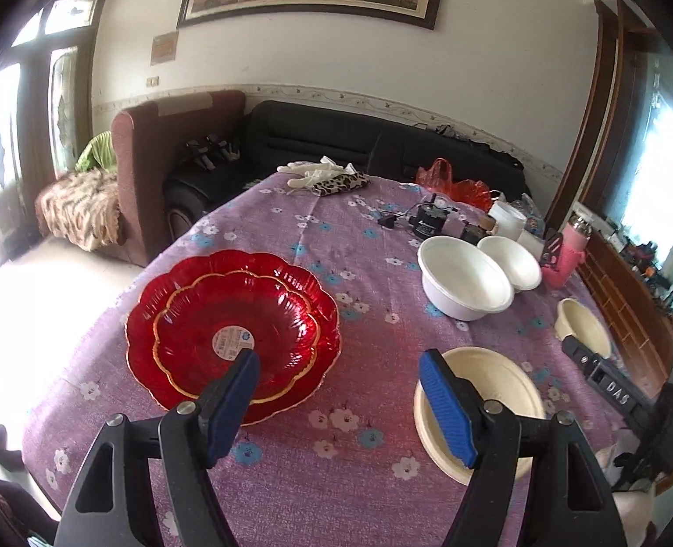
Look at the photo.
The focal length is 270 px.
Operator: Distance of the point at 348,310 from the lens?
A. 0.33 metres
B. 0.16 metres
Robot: A
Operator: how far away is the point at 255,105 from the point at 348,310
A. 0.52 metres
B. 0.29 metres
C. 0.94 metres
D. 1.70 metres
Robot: D
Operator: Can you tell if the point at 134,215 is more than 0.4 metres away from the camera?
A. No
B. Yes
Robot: B
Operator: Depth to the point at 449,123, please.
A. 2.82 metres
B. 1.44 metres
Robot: B
